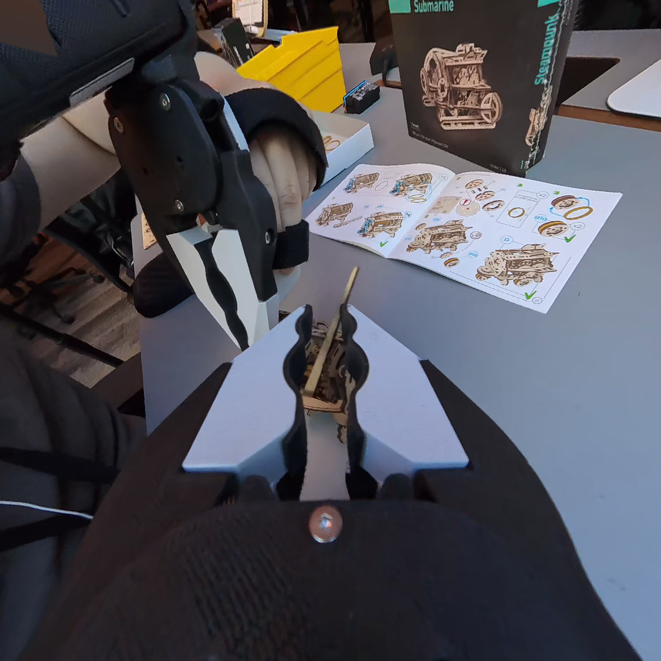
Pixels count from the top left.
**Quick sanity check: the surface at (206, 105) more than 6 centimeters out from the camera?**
yes

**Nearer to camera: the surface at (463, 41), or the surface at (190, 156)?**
the surface at (190, 156)

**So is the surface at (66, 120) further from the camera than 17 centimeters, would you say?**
yes

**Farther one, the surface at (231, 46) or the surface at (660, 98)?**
the surface at (231, 46)

